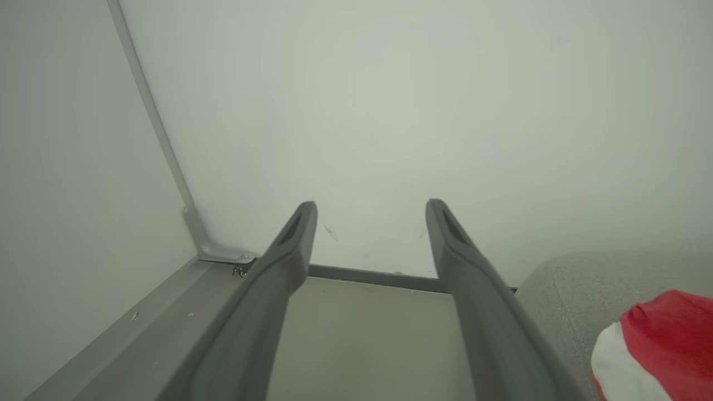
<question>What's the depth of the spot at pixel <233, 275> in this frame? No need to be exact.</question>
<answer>Estimated at 97 cm.</answer>
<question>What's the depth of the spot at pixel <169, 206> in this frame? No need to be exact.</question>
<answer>Estimated at 86 cm.</answer>
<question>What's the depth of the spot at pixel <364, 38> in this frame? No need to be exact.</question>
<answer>Estimated at 55 cm.</answer>
